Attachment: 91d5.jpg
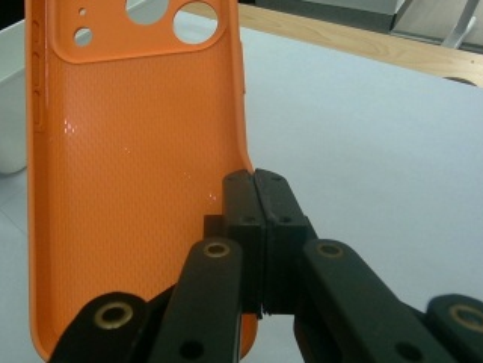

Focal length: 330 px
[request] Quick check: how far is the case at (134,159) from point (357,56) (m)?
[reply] 0.379
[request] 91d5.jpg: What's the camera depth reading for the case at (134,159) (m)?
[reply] 0.106
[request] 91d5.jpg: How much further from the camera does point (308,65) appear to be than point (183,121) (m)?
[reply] 0.295
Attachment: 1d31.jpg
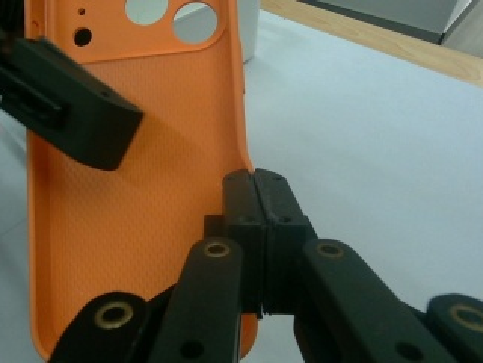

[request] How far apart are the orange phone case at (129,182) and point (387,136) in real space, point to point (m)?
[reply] 0.273
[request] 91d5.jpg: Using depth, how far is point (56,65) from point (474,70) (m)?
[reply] 0.464
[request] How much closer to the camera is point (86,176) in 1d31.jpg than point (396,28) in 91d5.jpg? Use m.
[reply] 1.443
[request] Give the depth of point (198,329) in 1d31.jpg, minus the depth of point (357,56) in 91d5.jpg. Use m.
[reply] -0.358
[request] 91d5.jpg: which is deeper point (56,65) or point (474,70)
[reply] point (474,70)
